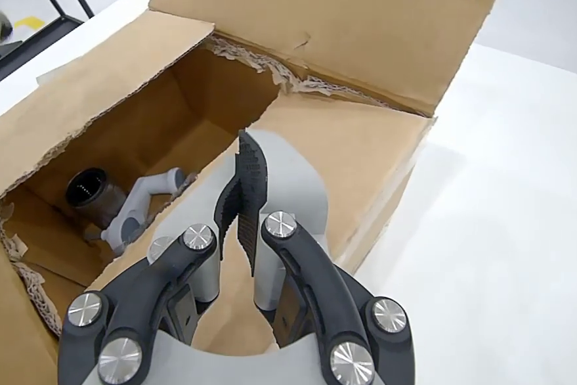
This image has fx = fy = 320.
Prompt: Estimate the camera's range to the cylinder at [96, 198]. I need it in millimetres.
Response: approximately 317mm

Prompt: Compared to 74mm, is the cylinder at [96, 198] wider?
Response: nope

